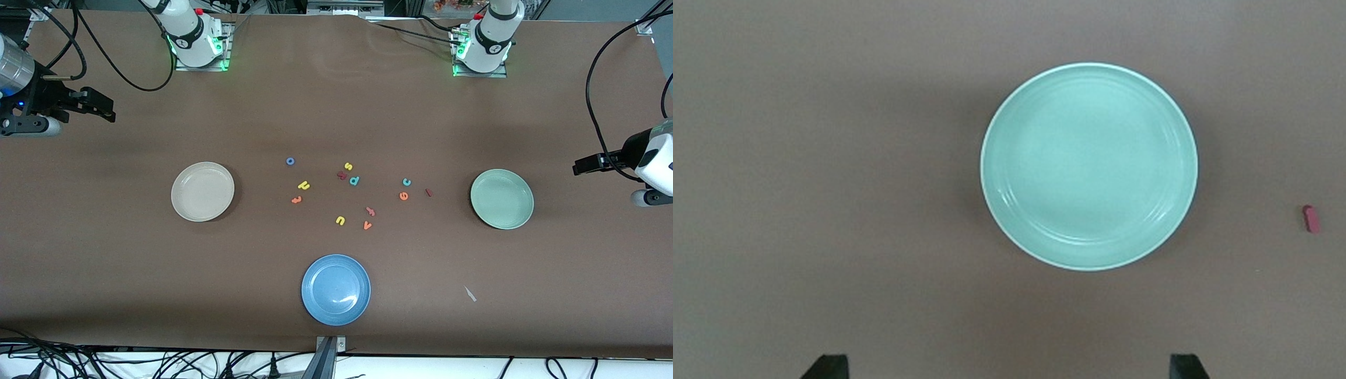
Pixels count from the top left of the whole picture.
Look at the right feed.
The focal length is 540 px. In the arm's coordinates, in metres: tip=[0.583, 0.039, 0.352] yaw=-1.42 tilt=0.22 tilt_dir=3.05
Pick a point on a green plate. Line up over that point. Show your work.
Green plate: pixel (1090, 167)
Going straight down, the gripper lands at: (1053, 115)
Gap right in the image ≈ 0.034 m
Gap up in the image ≈ -0.051 m
Image right, in the arm's axes = (cos(yaw), sin(yaw)) = (cos(-1.42), sin(-1.42)) = (0.150, -0.989)
Image up, in the arm's axes = (-sin(yaw), cos(yaw)) = (0.989, 0.150)
Move = gap right × image right + gap up × image up = 0.034 × (0.150, -0.989) + (-0.051) × (0.989, 0.150) = (-0.045, -0.041) m
Target = tip + move = (0.583, 0.039) + (-0.045, -0.041) = (0.538, -0.002) m
Length of the move = √((-0.045)² + (-0.041)²) = 0.061 m
Lined up to begin with (within 0.02 m)? 0.061 ≥ 0.02, so no
